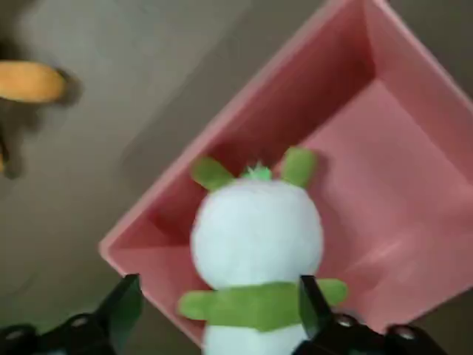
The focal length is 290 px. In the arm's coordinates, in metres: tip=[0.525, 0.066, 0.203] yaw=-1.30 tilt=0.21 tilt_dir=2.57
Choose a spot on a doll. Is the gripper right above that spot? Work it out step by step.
Doll: pixel (256, 237)
Going straight down, the gripper lands at: (244, 216)
Offset right in the picture ≈ 0.010 m
Offset up in the picture ≈ -0.015 m
Picture right, in the arm's axes = (cos(yaw), sin(yaw)) = (cos(-1.30), sin(-1.30)) = (0.267, -0.964)
Picture up, in the arm's axes = (-sin(yaw), cos(yaw)) = (0.964, 0.267)
Move = offset right × picture right + offset up × picture up = 0.010 × (0.267, -0.964) + (-0.015) × (0.964, 0.267) = (-0.012, -0.014) m
New position = tip + move = (0.525, 0.066) + (-0.012, -0.014) = (0.513, 0.052) m
Length of the move = √((-0.012)² + (-0.014)²) = 0.018 m
Lined up (within 0.02 m)? 0.018 < 0.02, so yes
